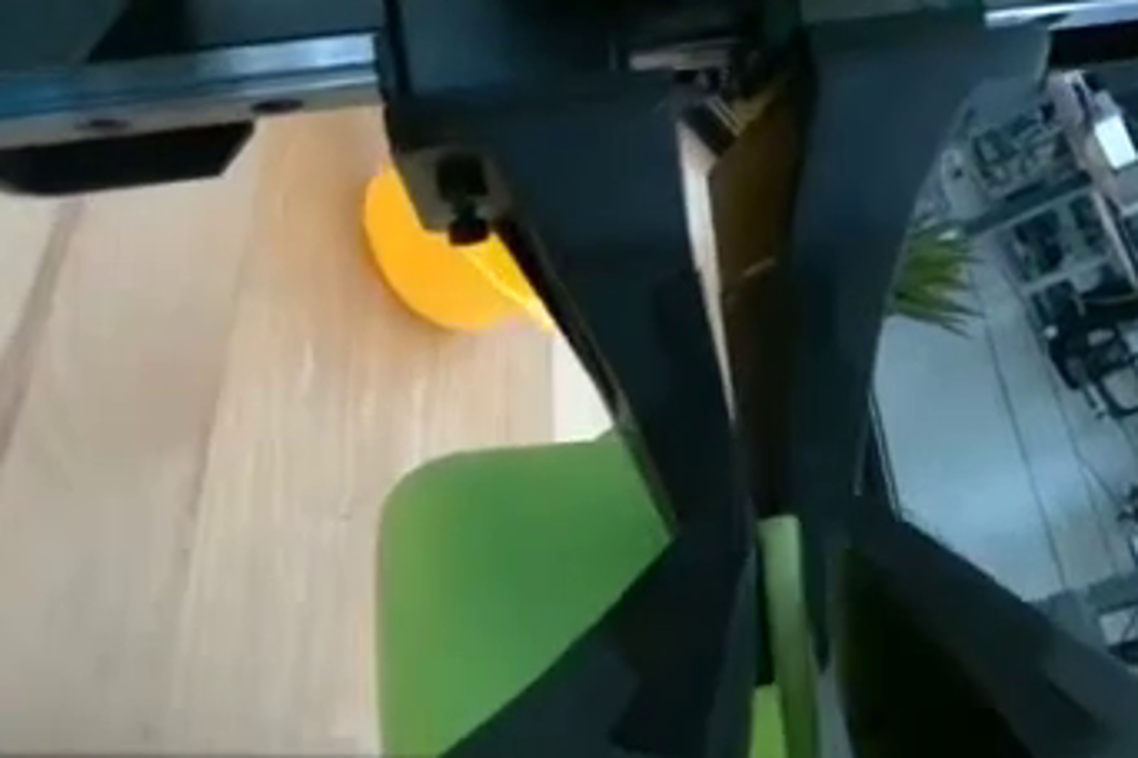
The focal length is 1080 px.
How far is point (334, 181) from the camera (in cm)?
34.7
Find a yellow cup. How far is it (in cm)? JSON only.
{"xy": [457, 284], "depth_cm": 34.3}
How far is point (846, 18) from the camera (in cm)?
12.6
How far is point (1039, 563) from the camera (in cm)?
428.2
